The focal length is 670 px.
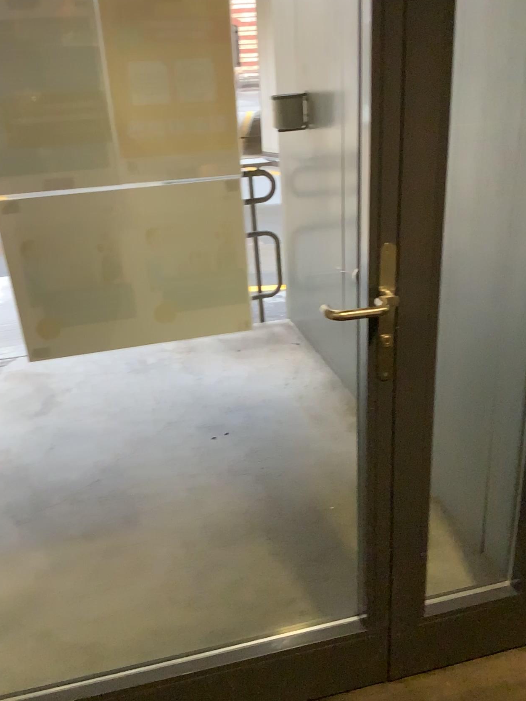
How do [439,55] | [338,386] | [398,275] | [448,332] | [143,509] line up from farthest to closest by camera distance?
[338,386] → [143,509] → [448,332] → [398,275] → [439,55]

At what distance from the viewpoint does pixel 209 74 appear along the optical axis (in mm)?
1119

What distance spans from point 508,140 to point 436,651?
1301 millimetres

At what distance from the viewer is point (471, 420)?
2023 millimetres

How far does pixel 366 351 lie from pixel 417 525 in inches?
18.5

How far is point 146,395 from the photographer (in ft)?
10.5

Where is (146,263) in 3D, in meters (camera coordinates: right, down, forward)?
(-0.22, -0.16, 1.23)

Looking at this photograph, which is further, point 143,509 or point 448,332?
point 143,509

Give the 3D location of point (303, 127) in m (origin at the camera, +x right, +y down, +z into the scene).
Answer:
(0.18, -0.99, 2.95)

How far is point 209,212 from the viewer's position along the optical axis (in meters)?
1.22

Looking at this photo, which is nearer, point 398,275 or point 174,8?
point 174,8

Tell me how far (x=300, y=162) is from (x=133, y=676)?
2.22 metres

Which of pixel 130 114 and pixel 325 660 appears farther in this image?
pixel 325 660

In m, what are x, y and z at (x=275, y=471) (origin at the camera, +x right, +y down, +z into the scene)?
(0.05, 0.47, 2.62)

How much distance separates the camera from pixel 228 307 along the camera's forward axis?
1297 mm

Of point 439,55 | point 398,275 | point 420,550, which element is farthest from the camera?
point 420,550

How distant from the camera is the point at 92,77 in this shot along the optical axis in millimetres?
1085

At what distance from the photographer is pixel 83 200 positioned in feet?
3.81

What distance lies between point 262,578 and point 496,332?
1.03 metres

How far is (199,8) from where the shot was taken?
1.08m

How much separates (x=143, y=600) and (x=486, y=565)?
1039mm

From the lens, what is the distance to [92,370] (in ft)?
11.3

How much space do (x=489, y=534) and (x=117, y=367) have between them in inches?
83.5
